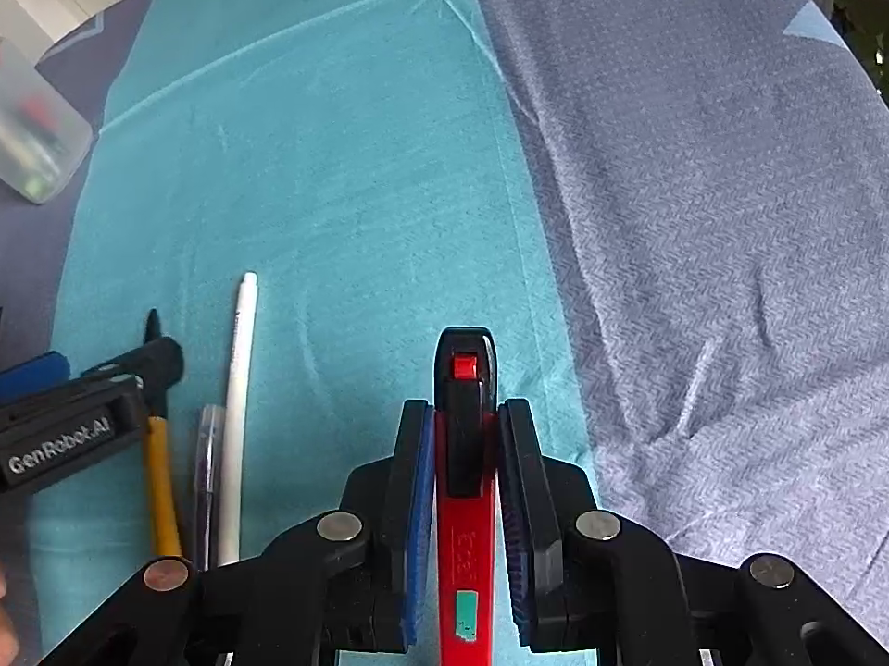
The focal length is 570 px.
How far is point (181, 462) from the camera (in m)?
0.191
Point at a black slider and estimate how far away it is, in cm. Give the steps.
Pixel: (468, 439)
Edges: (465, 328), (465, 497)
Apparent span = 497 - 328 = 169 px
Physical span ≈ 3.6 cm
Distance = focal length × physical span / apparent span = 570 × 3.6 / 169 = 12.1 cm
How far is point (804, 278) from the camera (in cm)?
16.2
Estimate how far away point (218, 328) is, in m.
0.214
